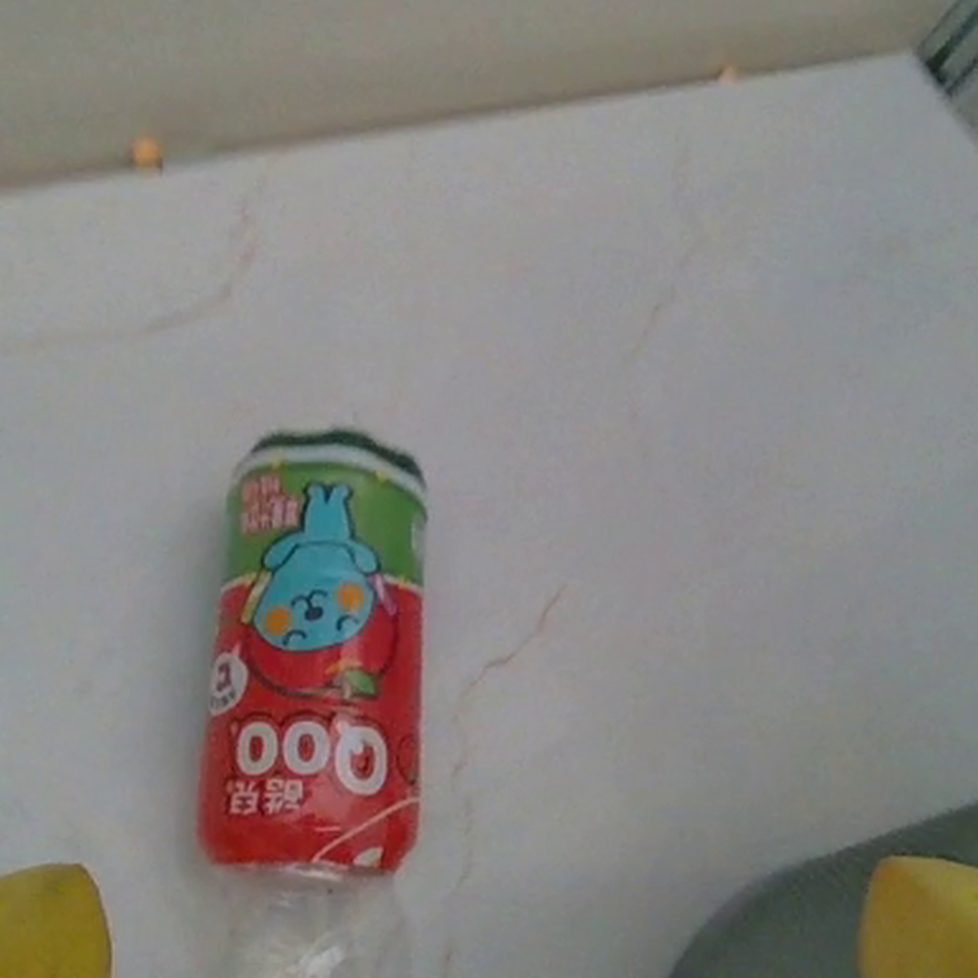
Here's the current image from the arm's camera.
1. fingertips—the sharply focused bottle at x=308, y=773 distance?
166 mm
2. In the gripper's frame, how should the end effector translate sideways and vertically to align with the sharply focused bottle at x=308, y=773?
left by 42 mm, then down by 90 mm
